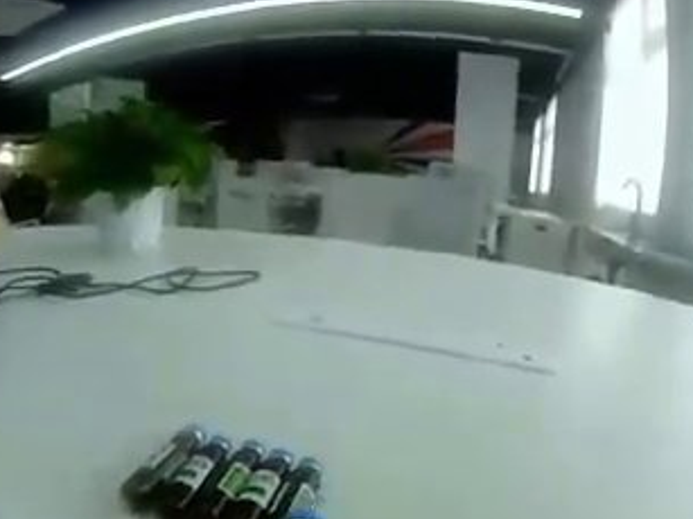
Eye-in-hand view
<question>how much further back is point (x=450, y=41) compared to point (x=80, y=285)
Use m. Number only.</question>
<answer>4.18</answer>
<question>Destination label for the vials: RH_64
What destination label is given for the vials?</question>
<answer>The destination label for the vials is RH_64.</answer>
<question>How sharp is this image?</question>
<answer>The image is rather blurry and low in detail.</answer>
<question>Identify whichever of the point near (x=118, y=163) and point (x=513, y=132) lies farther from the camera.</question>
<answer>point (x=513, y=132)</answer>
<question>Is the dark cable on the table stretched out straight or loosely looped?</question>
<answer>The cable is loosely looped and tangled.</answer>
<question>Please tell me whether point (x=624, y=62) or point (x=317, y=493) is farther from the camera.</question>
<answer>point (x=624, y=62)</answer>
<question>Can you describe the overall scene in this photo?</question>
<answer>A large white table fills the foreground, with a row of small dark vials, a tangled dark cable and a leafy green plant in a white pot on it. Behind it is an indoor room with pale furniture or partitions, a dark ceiling with a strip light, and bright windows on the right.</answer>
